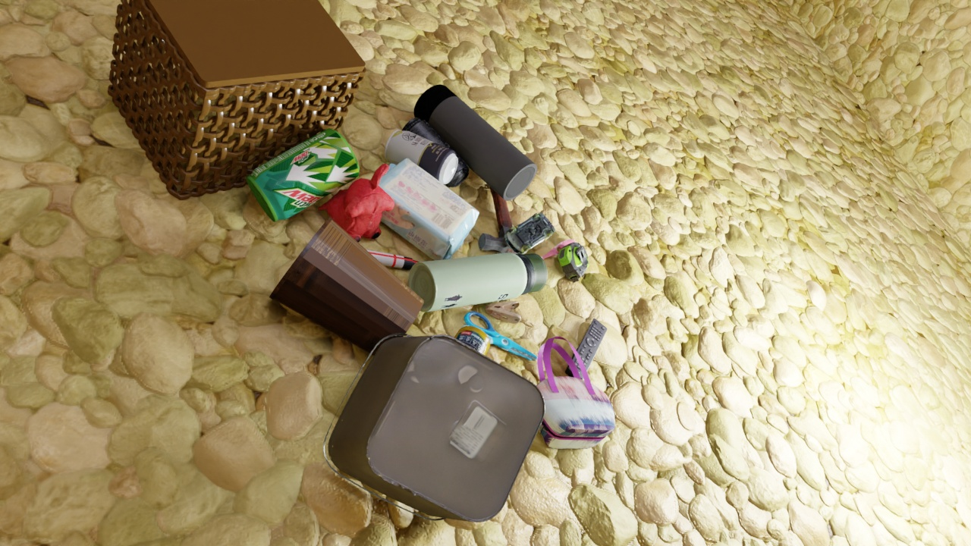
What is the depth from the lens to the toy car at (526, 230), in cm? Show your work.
Opposite edges: (509, 246), (549, 219)
Actual size across the view ≈ 8.2 cm
Size in pixels = √((549 - 509)² + (246 - 219)²) = 48 px
Focal length ≈ 700 px
Depth = focal length · actual size / size in pixels = 700 · 8.2 / 48 = 119.6 cm
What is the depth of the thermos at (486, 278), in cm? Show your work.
Opposite edges: (409, 288), (546, 269)
Actual size across the view ≈ 21.8 cm
Size in pixels = √((546 - 409)² + (288 - 269)²) = 138 px
Depth = focal length · actual size / size in pixels = 700 · 21.8 / 138 = 110.6 cm
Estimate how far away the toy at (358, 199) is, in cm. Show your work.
Opposite edges: (321, 210), (387, 164)
Actual size across the view ≈ 12.0 cm
Size in pixels = √((387 - 321)² + (210 - 164)²) = 80 px
Depth = focal length · actual size / size in pixels = 700 · 12.0 / 80 = 105.0 cm
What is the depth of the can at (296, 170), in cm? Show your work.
Opposite edges: (257, 202), (351, 148)
Actual size across the view ≈ 15.7 cm
Size in pixels = √((351 - 257)² + (202 - 148)²) = 108 px
Depth = focal length · actual size / size in pixels = 700 · 15.7 / 108 = 101.8 cm
